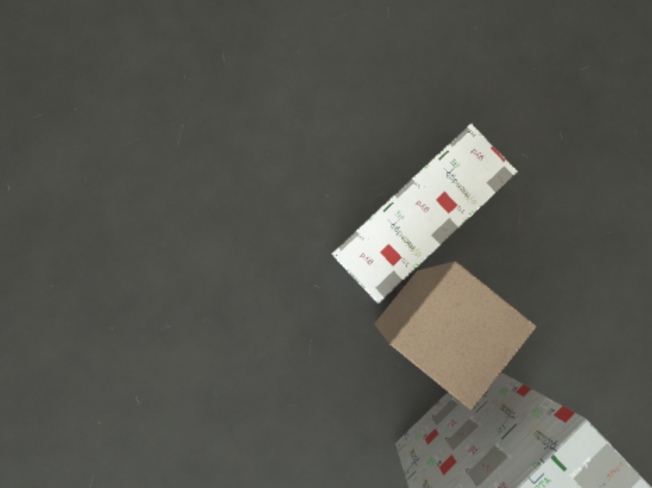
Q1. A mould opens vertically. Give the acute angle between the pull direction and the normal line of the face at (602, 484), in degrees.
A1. 0

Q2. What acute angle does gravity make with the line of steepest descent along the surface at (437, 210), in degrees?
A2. 90

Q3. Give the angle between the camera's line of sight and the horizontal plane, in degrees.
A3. 85

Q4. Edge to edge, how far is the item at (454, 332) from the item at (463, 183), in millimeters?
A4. 4

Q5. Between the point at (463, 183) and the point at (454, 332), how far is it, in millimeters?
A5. 183

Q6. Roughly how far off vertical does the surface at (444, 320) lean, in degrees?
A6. 90

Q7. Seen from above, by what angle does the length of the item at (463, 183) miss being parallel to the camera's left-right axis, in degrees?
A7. 43

